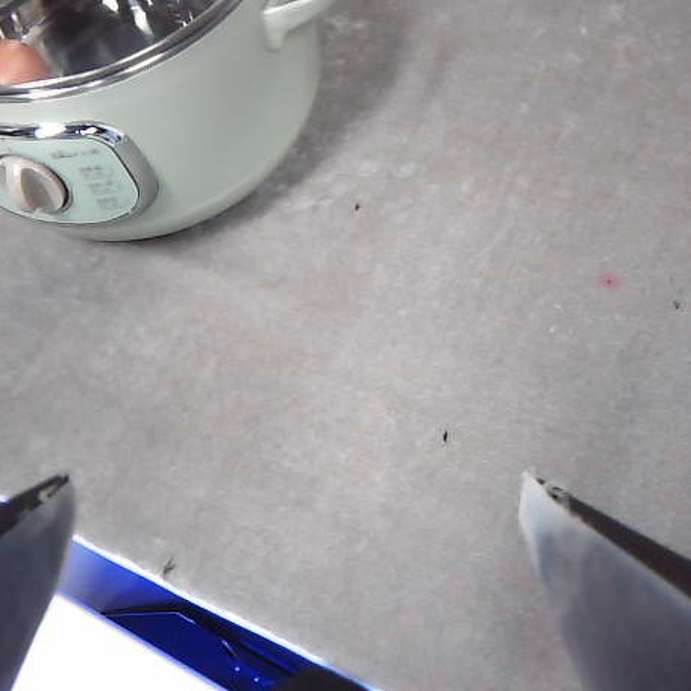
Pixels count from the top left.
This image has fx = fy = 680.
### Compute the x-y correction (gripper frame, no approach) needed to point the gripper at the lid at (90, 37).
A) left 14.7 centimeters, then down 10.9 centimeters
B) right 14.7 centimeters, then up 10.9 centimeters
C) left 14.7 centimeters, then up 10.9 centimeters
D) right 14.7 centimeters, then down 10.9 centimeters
C

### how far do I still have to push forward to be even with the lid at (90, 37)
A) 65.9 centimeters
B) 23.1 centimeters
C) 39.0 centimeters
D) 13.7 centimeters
C

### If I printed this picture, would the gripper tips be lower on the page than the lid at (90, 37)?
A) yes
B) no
A

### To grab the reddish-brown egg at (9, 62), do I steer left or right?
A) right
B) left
B

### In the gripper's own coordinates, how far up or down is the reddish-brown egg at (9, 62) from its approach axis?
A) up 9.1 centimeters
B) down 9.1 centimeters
A

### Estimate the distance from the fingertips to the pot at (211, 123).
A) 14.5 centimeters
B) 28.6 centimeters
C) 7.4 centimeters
B

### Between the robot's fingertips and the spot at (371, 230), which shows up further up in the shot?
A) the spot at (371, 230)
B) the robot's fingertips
A

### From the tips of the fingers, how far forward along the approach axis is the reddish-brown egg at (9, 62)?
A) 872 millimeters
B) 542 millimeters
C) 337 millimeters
C

